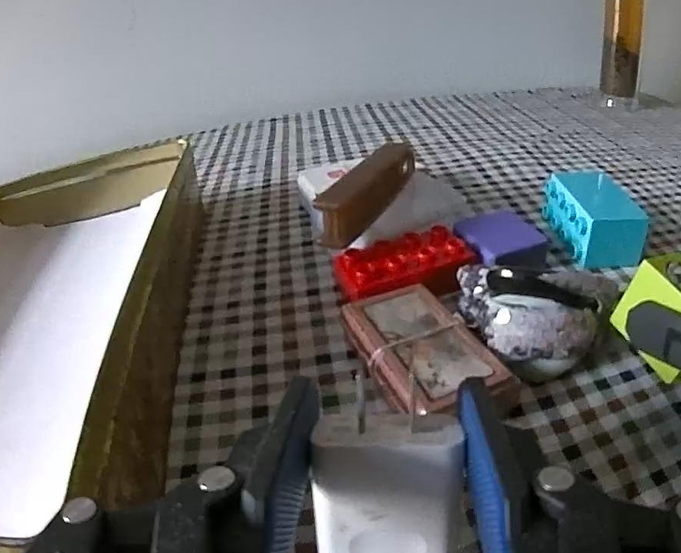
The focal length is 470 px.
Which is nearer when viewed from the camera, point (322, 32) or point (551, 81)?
point (322, 32)

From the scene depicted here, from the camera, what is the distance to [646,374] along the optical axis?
0.164 meters

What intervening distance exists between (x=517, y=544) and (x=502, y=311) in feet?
0.369

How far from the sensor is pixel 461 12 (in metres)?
0.494

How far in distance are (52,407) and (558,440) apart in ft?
0.683

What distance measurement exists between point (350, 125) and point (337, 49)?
11.5cm

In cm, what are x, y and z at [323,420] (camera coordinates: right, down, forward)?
(-0.4, 3.5, 11.0)

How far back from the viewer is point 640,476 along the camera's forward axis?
0.127m

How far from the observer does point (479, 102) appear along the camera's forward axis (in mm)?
513

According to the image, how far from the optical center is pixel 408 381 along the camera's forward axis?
0.159m

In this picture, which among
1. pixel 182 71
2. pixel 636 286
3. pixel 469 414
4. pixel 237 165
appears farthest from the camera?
pixel 182 71

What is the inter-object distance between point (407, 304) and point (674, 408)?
12.2cm

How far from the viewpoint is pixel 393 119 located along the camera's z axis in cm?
47.2

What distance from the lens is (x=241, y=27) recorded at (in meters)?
0.468

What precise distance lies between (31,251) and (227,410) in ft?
0.753

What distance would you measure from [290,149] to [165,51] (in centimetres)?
21.5

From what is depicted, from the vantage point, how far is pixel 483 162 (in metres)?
0.354

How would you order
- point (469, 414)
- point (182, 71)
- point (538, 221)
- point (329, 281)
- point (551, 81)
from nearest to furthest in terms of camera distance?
point (469, 414)
point (329, 281)
point (538, 221)
point (182, 71)
point (551, 81)

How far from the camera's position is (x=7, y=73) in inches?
16.83

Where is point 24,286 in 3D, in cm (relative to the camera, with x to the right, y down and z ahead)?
(-21.0, 0.7, 25.8)

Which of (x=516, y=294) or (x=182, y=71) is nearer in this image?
(x=516, y=294)

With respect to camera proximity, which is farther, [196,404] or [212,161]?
[212,161]

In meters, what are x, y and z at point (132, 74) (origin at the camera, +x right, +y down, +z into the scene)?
(-0.246, -0.230, 0.471)
